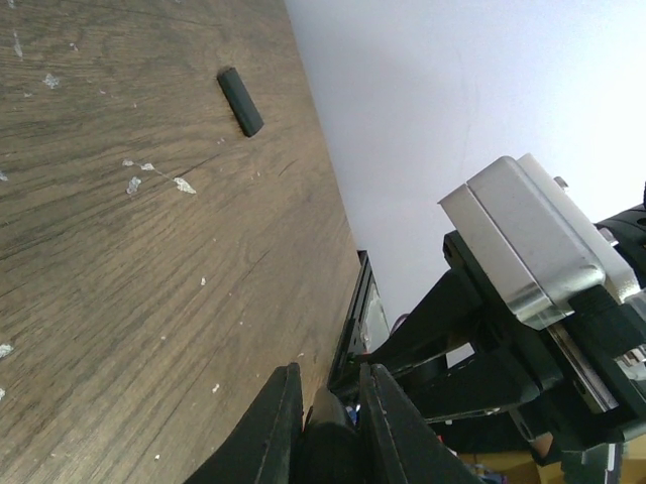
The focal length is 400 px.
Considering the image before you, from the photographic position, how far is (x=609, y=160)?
0.637 metres

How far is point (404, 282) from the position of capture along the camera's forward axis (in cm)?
82.3

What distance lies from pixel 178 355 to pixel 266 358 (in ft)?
0.391

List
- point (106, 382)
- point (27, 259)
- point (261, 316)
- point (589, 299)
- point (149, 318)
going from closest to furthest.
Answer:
point (589, 299) → point (27, 259) → point (106, 382) → point (149, 318) → point (261, 316)

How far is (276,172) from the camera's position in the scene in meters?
0.451

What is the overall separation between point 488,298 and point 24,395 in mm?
195

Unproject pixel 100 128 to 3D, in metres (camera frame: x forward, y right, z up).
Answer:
(0.226, -0.131, 0.068)

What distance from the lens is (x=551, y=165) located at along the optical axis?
66.1 centimetres

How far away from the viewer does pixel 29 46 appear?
194 mm

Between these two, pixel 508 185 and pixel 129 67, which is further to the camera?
pixel 129 67

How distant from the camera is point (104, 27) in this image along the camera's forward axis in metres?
0.242

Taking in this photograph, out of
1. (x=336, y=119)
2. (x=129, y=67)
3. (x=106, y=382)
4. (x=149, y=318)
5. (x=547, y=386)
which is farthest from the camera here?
(x=336, y=119)

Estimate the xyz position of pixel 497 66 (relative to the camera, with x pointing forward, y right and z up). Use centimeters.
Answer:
(61.5, 26.7, 28.2)

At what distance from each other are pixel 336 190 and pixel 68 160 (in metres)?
0.509

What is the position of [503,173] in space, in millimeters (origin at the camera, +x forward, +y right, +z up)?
(107, 48, 20)

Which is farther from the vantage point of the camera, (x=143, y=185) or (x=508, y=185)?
(x=143, y=185)

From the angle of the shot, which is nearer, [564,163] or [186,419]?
[186,419]

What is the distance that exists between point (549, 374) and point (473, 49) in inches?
23.93

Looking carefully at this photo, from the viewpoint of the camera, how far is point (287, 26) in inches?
22.81

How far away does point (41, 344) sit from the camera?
174mm

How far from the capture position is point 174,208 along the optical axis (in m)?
0.275

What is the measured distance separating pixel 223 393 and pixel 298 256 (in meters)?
0.209

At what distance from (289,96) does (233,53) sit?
14.1 cm
